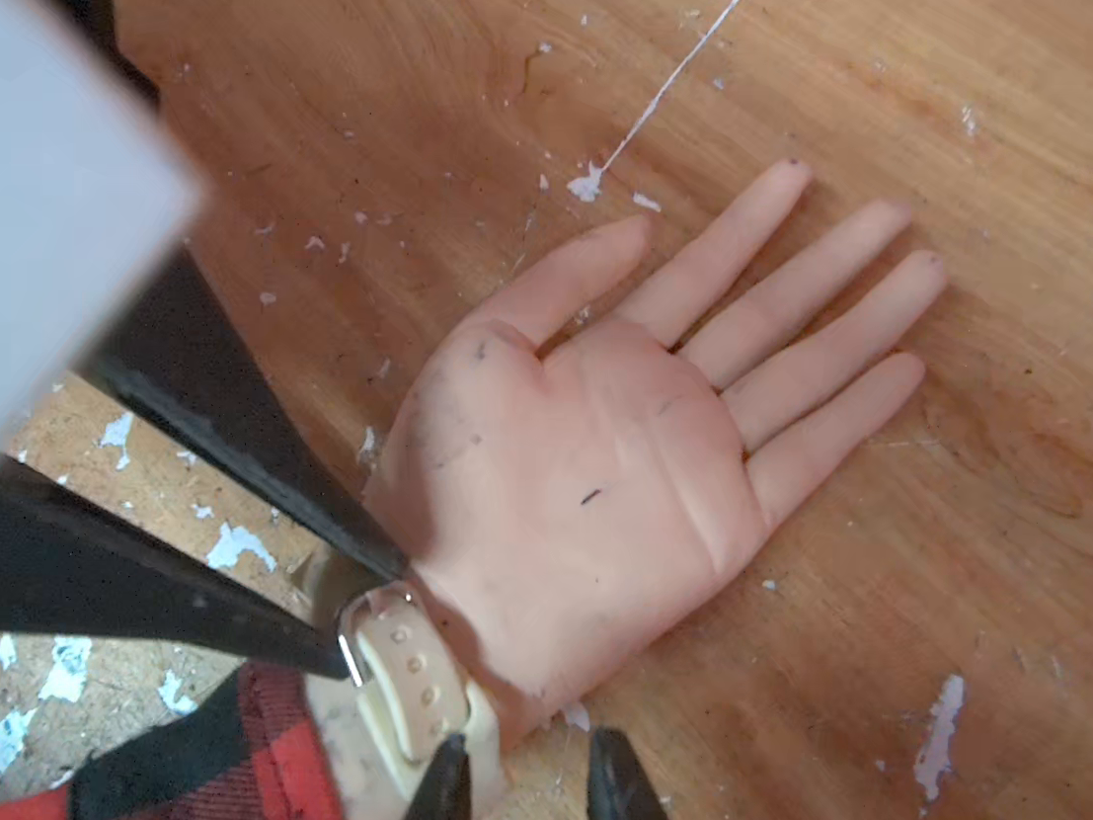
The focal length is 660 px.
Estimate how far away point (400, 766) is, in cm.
12.1
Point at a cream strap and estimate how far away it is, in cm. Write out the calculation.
Pixel: (420, 698)
Opposite edges: (367, 729), (473, 679)
Apparent span = sqrt((473 - 367)^2 + (729 - 679)^2) = 117 px
Physical span ≈ 2.1 cm
Depth = focal length * physical span / apparent span = 660 * 2.1 / 117 = 11.8 cm
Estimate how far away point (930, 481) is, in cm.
18.4
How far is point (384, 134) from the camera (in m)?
0.234
